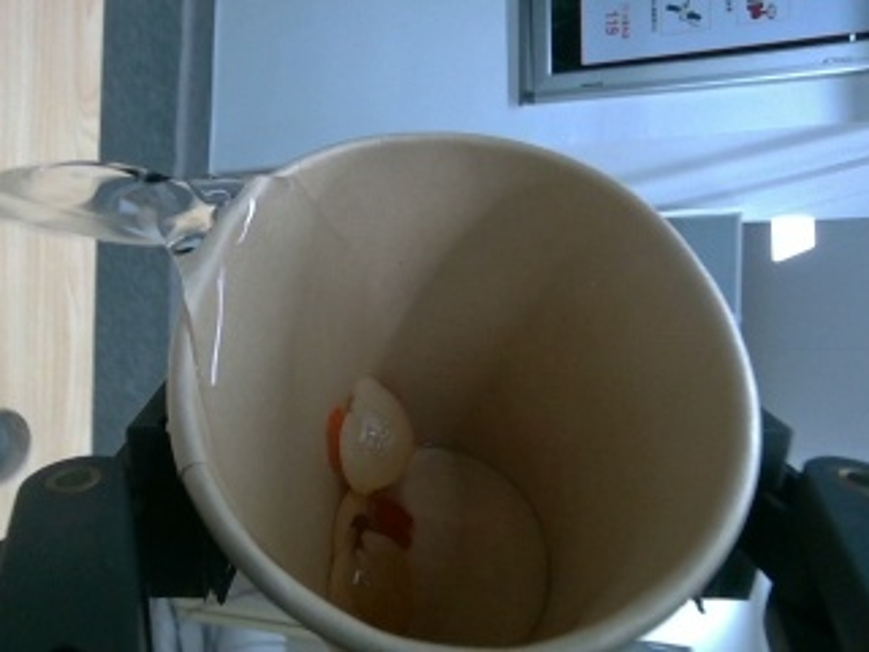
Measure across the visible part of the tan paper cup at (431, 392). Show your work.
True span ~ 7.1 cm
Edge pixels: (169, 392), (753, 392)
Apparent span = 753 - 169 = 584 px
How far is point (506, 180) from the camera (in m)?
0.101
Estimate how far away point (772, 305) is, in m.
1.840
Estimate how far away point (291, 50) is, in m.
1.558
